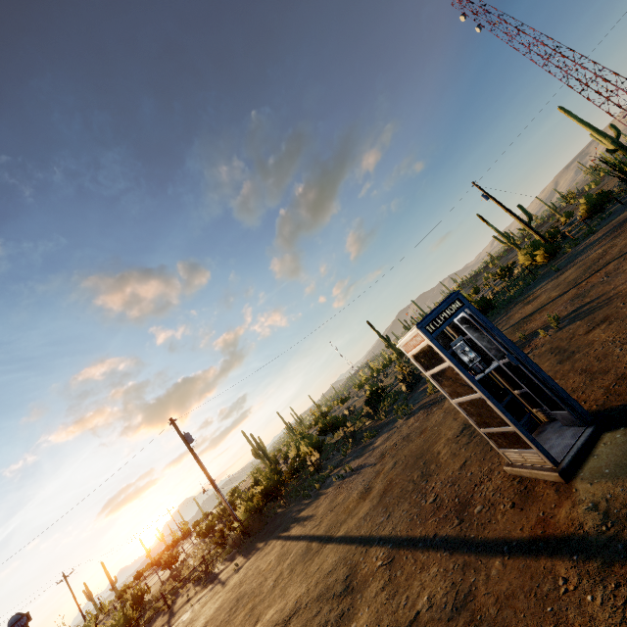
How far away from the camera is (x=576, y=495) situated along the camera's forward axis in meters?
3.74

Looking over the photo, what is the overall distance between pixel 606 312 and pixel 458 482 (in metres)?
5.79

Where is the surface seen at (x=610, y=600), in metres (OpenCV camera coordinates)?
(2.46, 2.37, 2.60)

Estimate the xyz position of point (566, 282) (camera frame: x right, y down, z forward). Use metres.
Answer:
(10.96, -1.34, 13.56)

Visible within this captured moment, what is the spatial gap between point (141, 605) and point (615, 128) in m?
55.3

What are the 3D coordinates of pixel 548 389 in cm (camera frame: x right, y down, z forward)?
(339, 110, 453)

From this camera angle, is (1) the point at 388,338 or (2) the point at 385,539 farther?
(1) the point at 388,338

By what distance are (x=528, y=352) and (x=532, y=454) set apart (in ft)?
20.7

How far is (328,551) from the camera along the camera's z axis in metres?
7.77

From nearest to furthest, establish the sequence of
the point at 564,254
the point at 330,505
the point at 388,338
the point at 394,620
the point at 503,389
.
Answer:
the point at 394,620, the point at 503,389, the point at 330,505, the point at 564,254, the point at 388,338

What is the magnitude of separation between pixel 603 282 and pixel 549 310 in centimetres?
233

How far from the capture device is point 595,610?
2619 millimetres

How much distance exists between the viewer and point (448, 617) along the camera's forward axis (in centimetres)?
364

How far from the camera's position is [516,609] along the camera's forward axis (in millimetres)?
3131

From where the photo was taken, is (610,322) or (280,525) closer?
(610,322)

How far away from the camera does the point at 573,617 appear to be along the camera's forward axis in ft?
8.88

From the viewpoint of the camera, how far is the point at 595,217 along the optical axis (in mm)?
25359

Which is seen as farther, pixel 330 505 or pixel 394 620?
pixel 330 505

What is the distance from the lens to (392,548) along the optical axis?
18.9 feet

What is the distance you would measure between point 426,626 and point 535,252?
2681 centimetres

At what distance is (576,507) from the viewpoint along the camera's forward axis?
3.57 metres

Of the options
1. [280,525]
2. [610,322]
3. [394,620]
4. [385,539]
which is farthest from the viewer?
[280,525]

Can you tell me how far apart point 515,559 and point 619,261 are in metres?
11.4
